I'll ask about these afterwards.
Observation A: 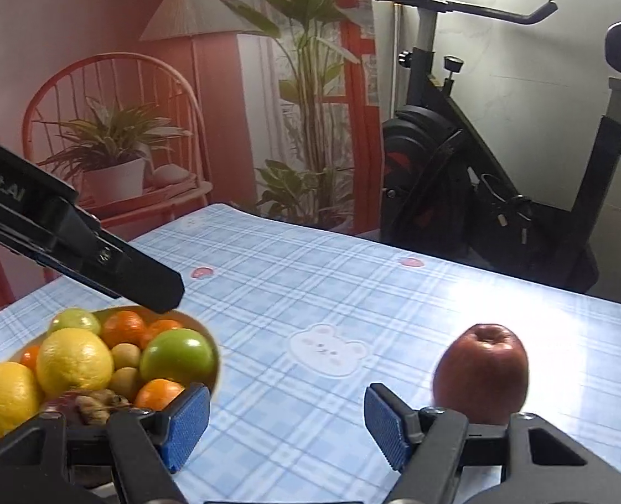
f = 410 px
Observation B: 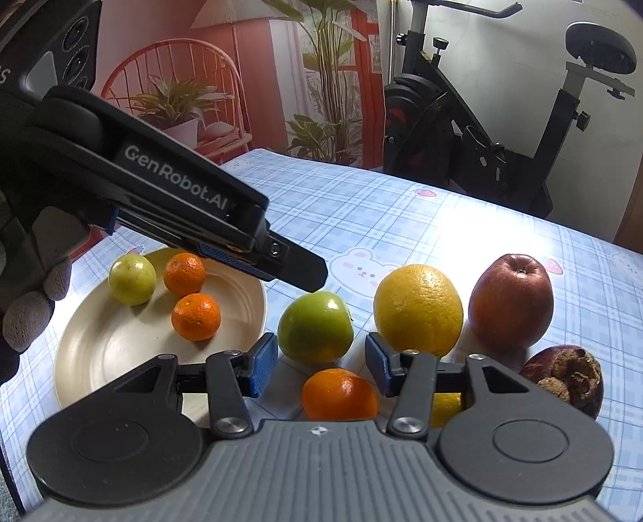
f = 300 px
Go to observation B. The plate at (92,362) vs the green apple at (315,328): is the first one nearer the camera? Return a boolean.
false
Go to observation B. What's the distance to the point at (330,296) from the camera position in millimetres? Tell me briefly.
166mm.
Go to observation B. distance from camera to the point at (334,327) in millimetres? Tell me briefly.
156mm.
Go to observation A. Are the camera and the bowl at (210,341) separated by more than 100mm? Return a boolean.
true
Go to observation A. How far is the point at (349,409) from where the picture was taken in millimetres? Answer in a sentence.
That's 236mm.
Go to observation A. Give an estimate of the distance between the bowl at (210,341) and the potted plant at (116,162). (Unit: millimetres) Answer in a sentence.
My estimate is 661mm.
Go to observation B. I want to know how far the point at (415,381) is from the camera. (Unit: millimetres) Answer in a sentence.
The point at (415,381) sits about 74mm away.
